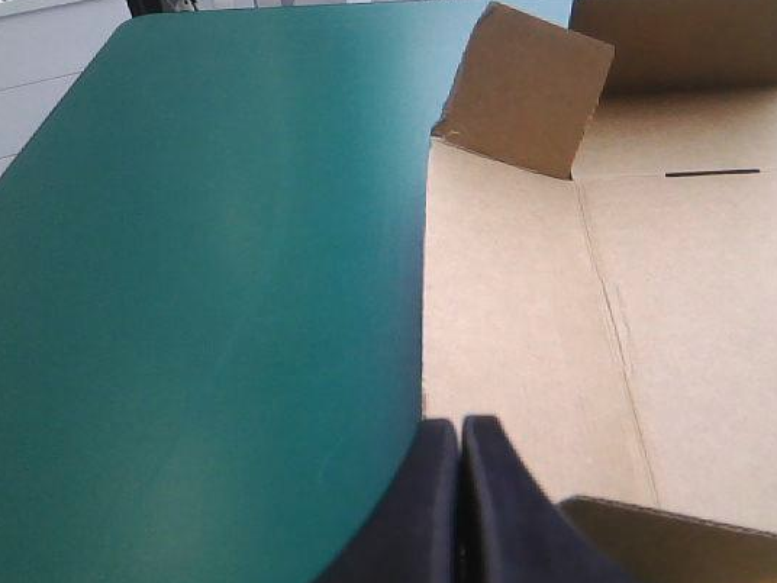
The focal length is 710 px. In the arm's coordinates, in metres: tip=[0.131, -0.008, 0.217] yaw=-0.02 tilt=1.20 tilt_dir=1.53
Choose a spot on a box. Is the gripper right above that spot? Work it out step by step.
Box: pixel (671, 282)
Going straight down, the gripper lands: below the image
Gap right in the image: about 0.127 m
Gap up in the image: about 0.217 m
Image right, in the arm's axes = (cos(yaw), sin(yaw)) = (cos(-0.02), sin(-0.02)) = (1.000, -0.020)
Image up, in the arm's axes = (-sin(yaw), cos(yaw)) = (0.020, 1.000)
Move = gap right * image right + gap up * image up = 0.127 * (1.000, -0.020) + 0.217 * (0.020, 1.000) = (0.131, 0.214) m
Goal = tip + move = (0.131, -0.008) + (0.131, 0.214) = (0.262, 0.206) m
Distance to move = sqrt(0.131^2 + 0.214^2) = 0.251 m
Lined up (within 0.02 m)? 0.251 >= 0.02, so no
